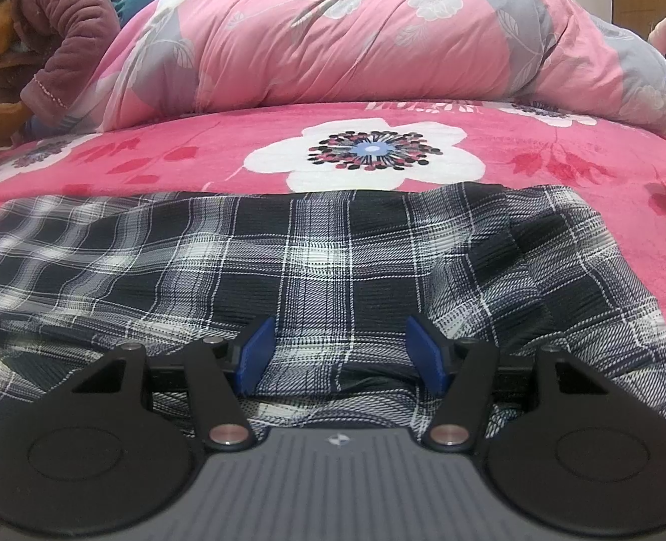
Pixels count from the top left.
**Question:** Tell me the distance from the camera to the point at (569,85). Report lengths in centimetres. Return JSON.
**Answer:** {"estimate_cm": 54}

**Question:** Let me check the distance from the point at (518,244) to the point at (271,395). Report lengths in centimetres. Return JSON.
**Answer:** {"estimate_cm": 12}

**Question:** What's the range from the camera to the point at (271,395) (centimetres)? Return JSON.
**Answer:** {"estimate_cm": 12}

